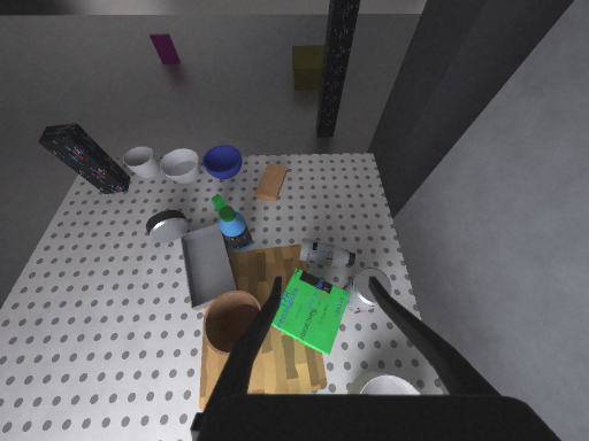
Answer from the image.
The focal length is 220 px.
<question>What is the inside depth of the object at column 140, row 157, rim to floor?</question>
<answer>approx. 1.9 inches</answer>
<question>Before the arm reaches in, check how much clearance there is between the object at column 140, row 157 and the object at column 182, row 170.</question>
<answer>approx. 0.8 inches</answer>
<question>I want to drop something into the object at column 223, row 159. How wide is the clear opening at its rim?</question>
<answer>approx. 3.8 inches</answer>
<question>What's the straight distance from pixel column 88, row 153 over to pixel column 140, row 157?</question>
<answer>approx. 6.1 inches</answer>
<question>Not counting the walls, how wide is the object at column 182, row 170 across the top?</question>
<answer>approx. 4.0 inches</answer>
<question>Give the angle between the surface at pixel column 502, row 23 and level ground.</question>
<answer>approx. 90 deg</answer>
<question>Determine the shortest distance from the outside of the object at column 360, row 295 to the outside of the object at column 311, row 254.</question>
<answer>approx. 1.2 inches</answer>
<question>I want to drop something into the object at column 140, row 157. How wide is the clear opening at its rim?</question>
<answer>approx. 2.9 inches</answer>
